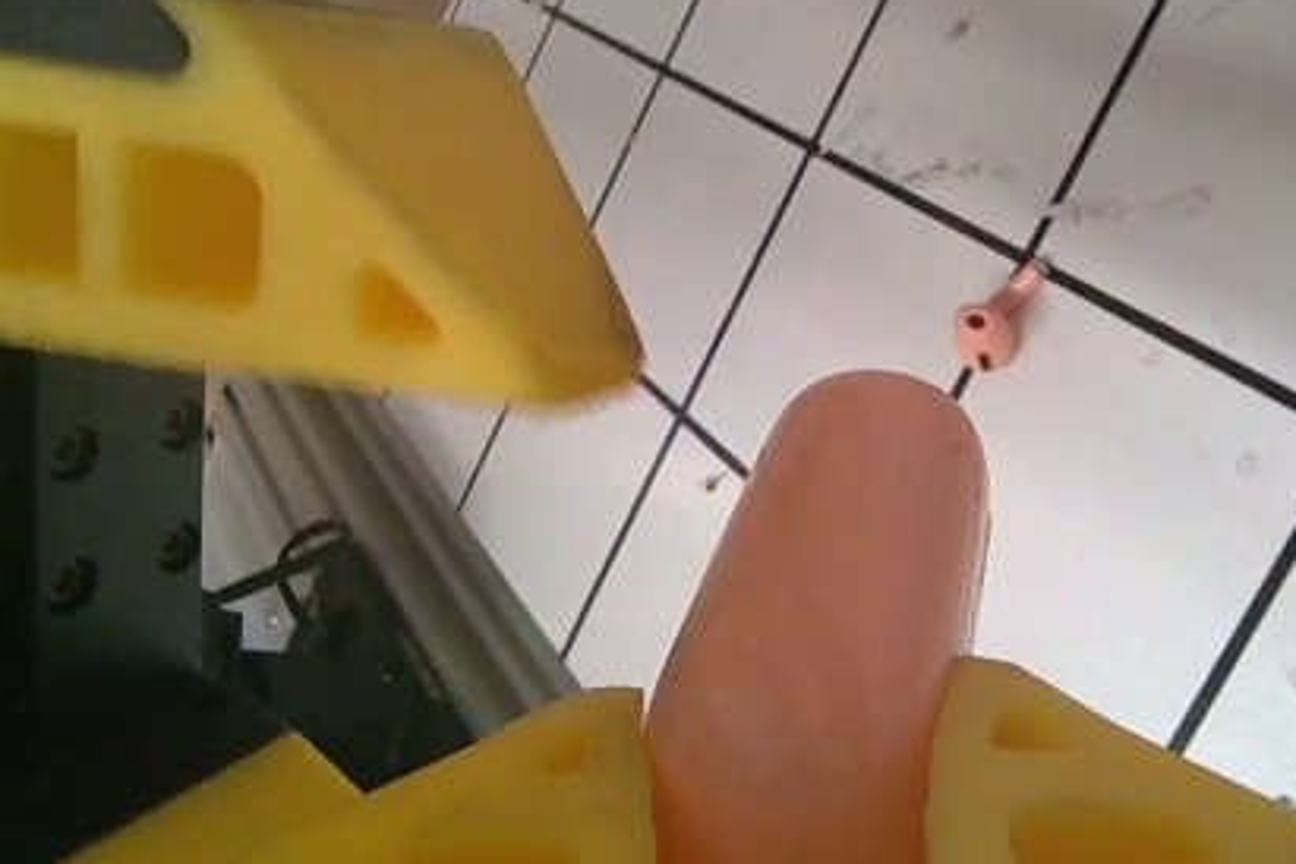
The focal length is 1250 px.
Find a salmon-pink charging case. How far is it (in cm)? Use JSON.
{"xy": [821, 506], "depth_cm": 9.8}
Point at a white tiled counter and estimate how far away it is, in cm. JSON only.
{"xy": [1262, 1], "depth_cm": 30.2}
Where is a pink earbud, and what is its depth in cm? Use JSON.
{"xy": [998, 323], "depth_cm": 32.1}
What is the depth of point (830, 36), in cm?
41.6
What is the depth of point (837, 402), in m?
0.11
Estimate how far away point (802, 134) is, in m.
0.41
